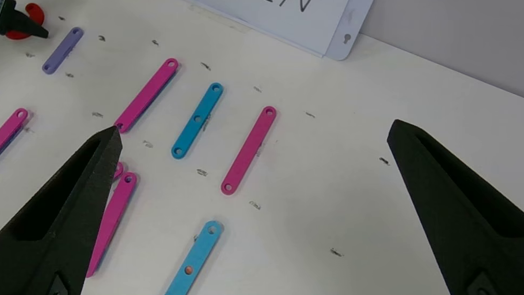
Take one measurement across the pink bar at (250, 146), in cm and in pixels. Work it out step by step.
Physical size ≈ 13.0 cm
Opposite edges: (224, 194), (272, 107)
Size in the image = √((272 - 224)² + (194 - 107)²) = 99 px
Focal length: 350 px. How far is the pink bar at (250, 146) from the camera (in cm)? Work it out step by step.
Distance from the camera = focal length × physical size / size in the image = 350 × 13.0 / 99 = 46.0 cm
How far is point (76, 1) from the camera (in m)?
0.561
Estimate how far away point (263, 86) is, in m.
0.474
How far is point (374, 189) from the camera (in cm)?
41.0
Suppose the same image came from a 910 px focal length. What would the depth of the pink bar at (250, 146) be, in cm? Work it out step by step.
Distance from the camera = focal length × physical size / size in the image = 910 × 13.0 / 99 = 119.5 cm
